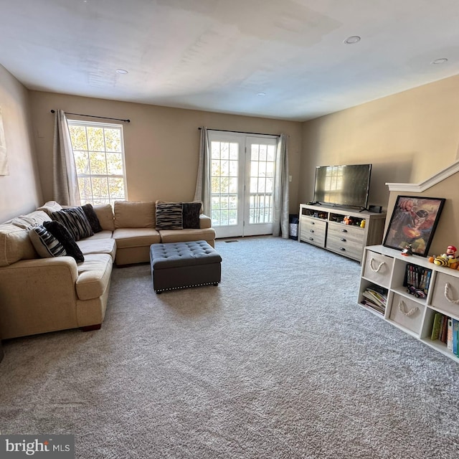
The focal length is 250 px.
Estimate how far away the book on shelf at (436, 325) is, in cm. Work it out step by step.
Endpoints: (438, 313), (435, 340)
Actual size ~ 22.4 cm
Size in the image = sqrt((438 - 435)**2 + (340 - 313)**2) = 27 px
Depth = focal length * actual size / size in the image = 250 * 22.4 / 27 = 207.4 cm
